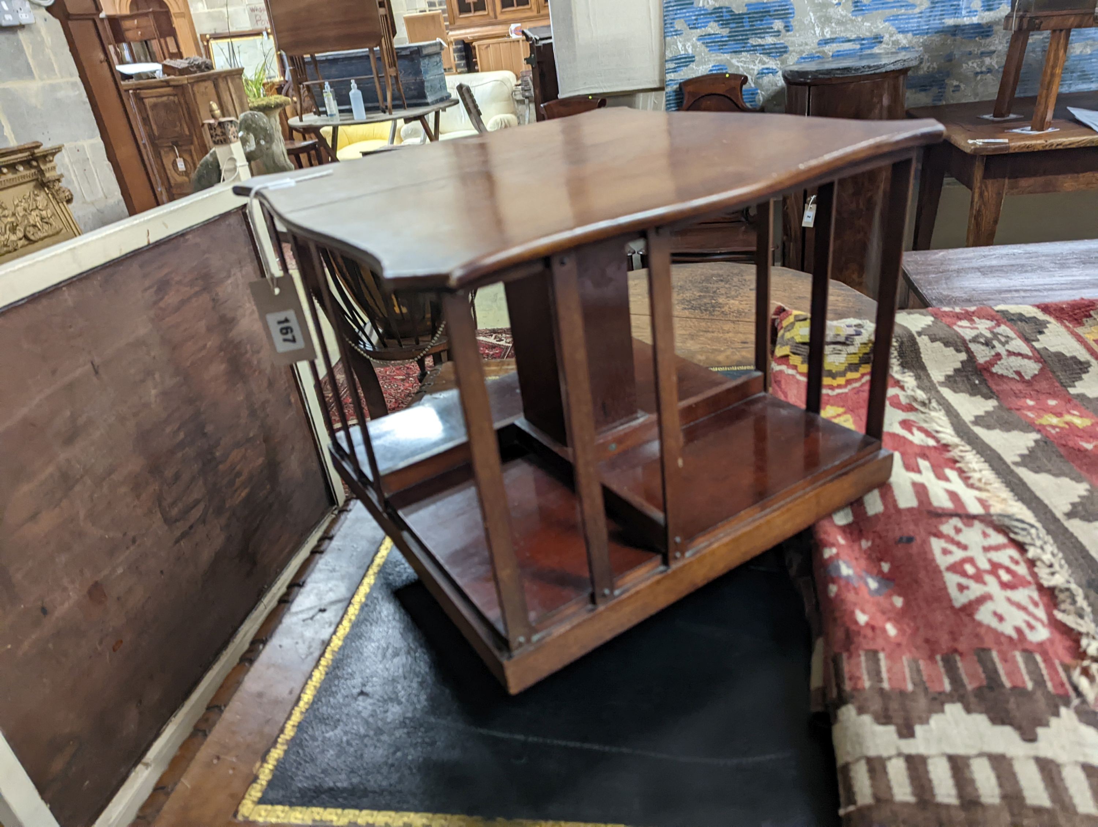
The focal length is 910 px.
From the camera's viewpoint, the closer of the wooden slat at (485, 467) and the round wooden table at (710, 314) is the wooden slat.
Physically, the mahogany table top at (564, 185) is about 54.1 centimeters in length.
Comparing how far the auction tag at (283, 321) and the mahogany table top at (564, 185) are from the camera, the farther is the auction tag.
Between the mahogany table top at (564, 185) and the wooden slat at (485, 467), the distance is 23.3 centimeters.
